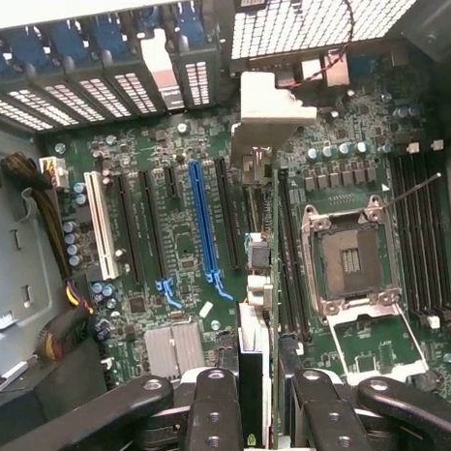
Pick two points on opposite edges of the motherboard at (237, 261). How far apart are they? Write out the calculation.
True size: about 30.7 cm
Endpoints: (87, 288), (447, 224)
Apparent size = sqrt((447 - 87)^2 + (288 - 224)^2) = 366 px
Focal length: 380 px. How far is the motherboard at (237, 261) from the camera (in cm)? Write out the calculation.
Distance = focal length * true size / apparent size = 380 * 30.7 / 366 = 31.9 cm
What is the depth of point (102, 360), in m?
0.317
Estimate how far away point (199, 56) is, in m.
0.208
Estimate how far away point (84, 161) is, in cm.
30.9
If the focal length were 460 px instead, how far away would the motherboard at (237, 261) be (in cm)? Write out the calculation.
Distance = focal length * true size / apparent size = 460 * 30.7 / 366 = 38.6 cm
